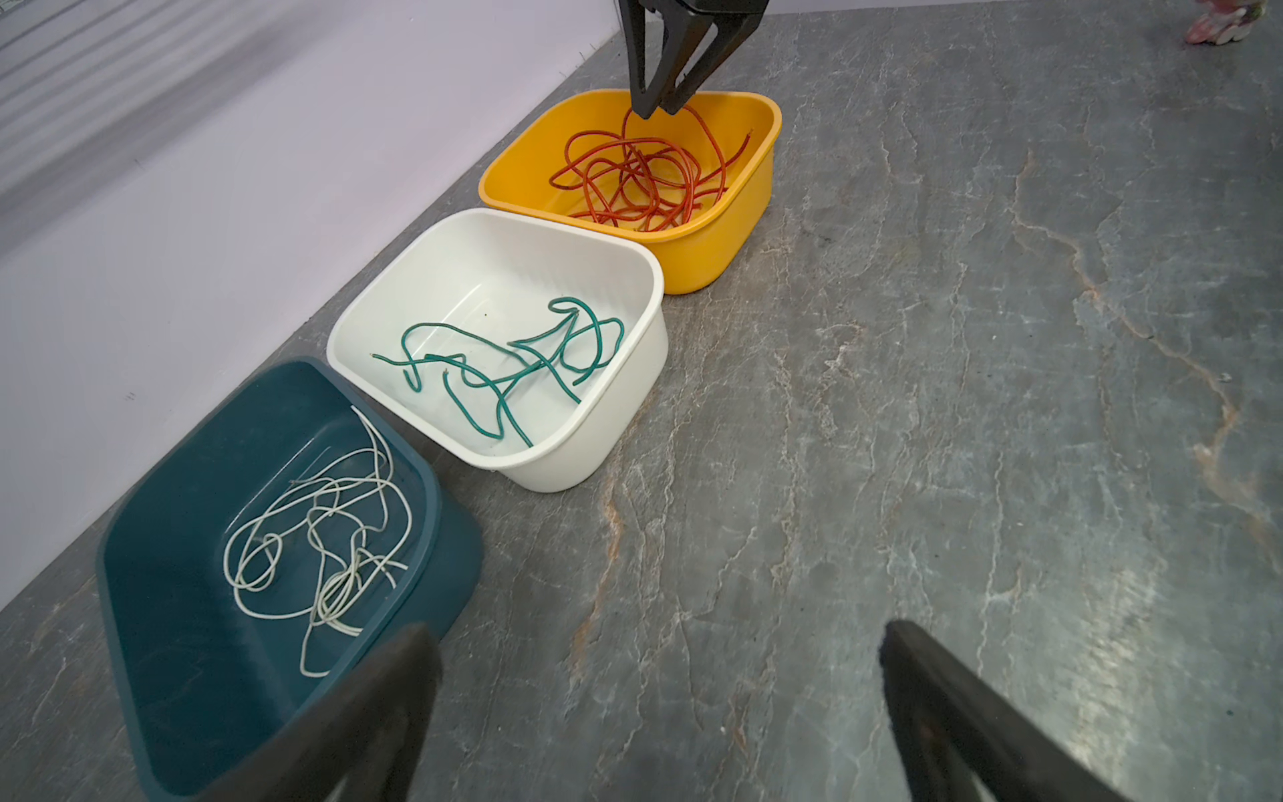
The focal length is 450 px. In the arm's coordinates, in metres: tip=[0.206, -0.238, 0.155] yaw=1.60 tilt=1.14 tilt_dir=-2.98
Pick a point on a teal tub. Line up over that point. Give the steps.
Teal tub: pixel (174, 500)
Going straight down, the gripper lands at: (734, 713)
Error right in the image ~ -0.370 m
Error up in the image ~ 0.124 m
Image right, in the arm's axes = (cos(yaw), sin(yaw)) = (cos(1.60), sin(1.60)) = (-0.029, 1.000)
Image up, in the arm's axes = (-sin(yaw), cos(yaw)) = (-1.000, -0.029)
Move = error right * image right + error up * image up = -0.370 * (-0.029, 1.000) + 0.124 * (-1.000, -0.029) = (-0.113, -0.374) m
New position = tip + move = (0.206, -0.238) + (-0.113, -0.374) = (0.093, -0.612) m
Length of the move = sqrt((-0.113)**2 + (-0.374)**2) = 0.391 m
Lined up before moving (within 0.02 m)? 0.391 >= 0.02, so no
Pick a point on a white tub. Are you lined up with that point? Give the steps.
White tub: pixel (486, 242)
Going straight down, the gripper lands at: (734, 713)
Error right in the image ~ -0.169 m
Error up in the image ~ 0.321 m
Image right, in the arm's axes = (cos(yaw), sin(yaw)) = (cos(1.60), sin(1.60)) = (-0.029, 1.000)
Image up, in the arm's axes = (-sin(yaw), cos(yaw)) = (-1.000, -0.029)
Move = error right * image right + error up * image up = -0.169 * (-0.029, 1.000) + 0.321 * (-1.000, -0.029) = (-0.316, -0.178) m
New position = tip + move = (0.206, -0.238) + (-0.316, -0.178) = (-0.110, -0.416) m
Length of the move = sqrt((-0.316)**2 + (-0.178)**2) = 0.363 m
Lined up (within 0.02 m)? 0.363 >= 0.02, so no
